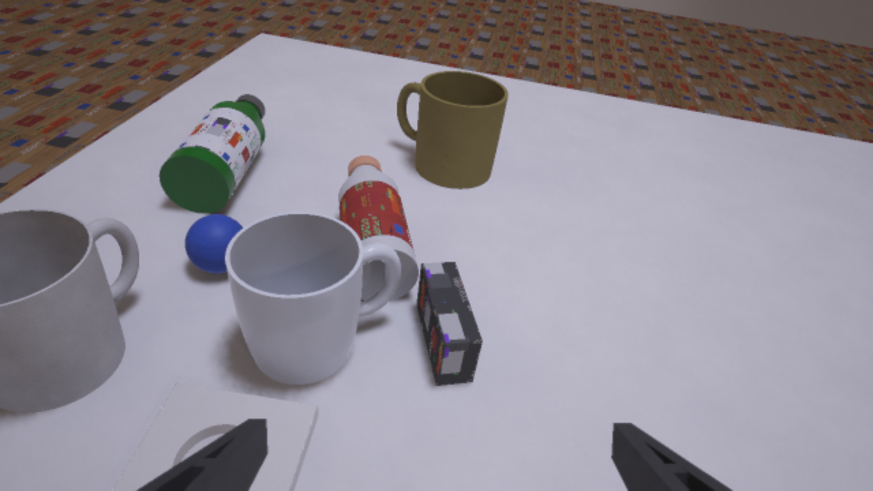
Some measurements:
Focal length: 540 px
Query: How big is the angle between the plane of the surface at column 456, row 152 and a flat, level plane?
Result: 89°.
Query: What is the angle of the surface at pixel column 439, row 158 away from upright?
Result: 2°.
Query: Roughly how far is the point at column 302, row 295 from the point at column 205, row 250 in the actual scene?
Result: 13.1 cm.
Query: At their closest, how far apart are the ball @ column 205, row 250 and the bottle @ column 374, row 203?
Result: 6.8 cm.
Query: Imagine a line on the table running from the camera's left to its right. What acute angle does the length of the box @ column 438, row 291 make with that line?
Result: 78°.
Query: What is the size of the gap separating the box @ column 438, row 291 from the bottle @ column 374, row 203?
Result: 0.5 cm.
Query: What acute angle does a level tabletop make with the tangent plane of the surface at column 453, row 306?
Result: 0°.
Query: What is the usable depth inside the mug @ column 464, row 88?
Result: 7.7 cm.
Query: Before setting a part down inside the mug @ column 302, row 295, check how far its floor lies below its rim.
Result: 7.7 cm.
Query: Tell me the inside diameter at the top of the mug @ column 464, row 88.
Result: 7.5 cm.
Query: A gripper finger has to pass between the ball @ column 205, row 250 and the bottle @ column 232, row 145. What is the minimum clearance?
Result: 4.0 cm.
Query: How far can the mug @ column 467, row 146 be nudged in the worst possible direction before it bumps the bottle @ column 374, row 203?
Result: 5.1 cm.
